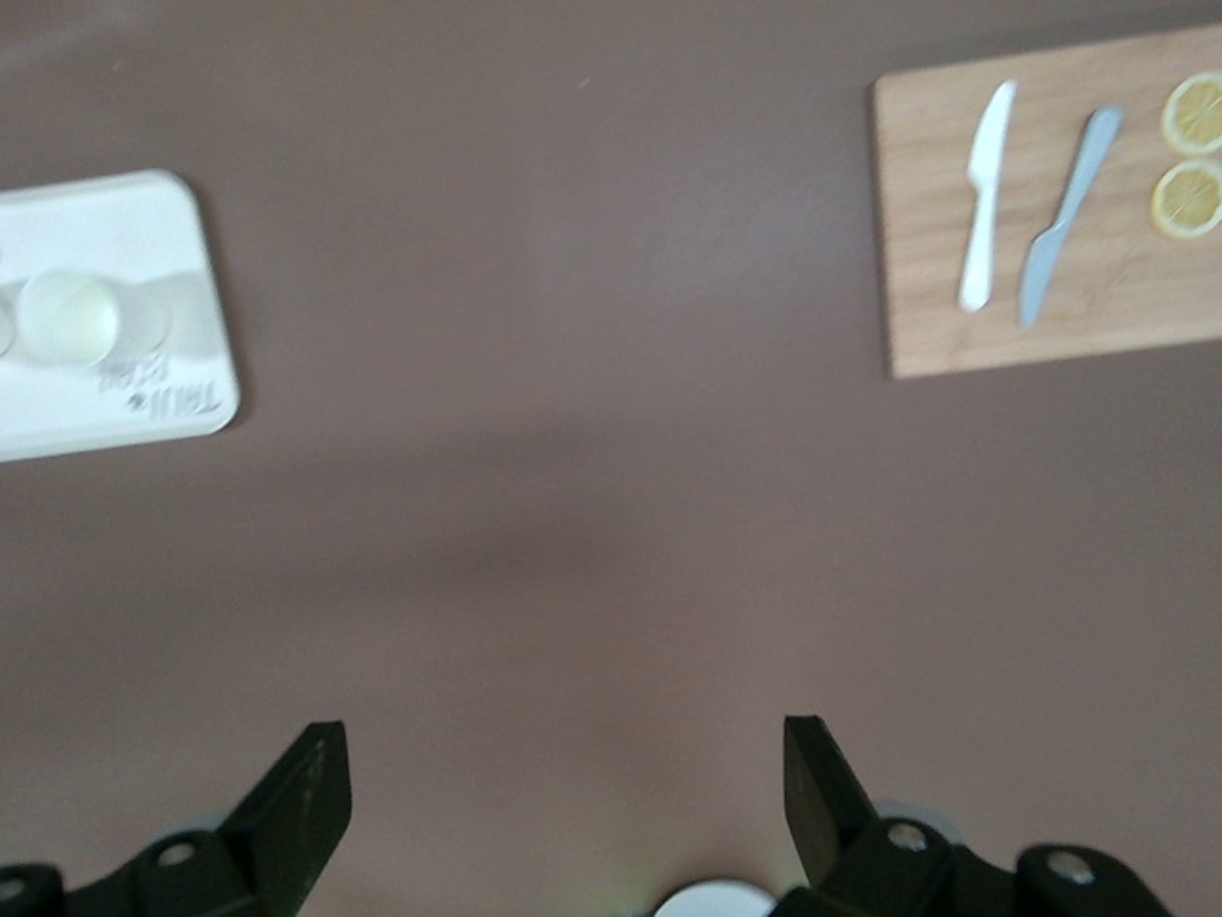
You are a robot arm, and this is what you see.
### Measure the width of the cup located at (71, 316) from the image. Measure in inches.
About 3.1 in, judging by the image.

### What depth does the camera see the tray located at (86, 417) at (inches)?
About 25.8 in from the camera.

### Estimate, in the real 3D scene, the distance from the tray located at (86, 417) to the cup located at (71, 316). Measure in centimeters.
11.6 cm or so.

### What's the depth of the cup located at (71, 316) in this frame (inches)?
Depth: 22.8 in.

